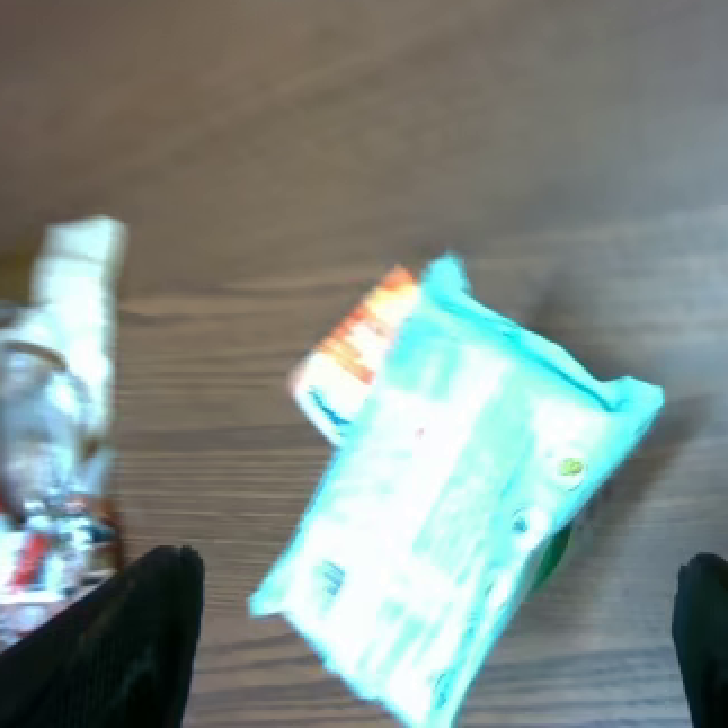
What is the projected distance from the fingertips to the packet @ [490, 436] along the approach direction, in cm?
Roughly 10 cm.
left or right to line up w/ the packet @ [490, 436]?
Right.
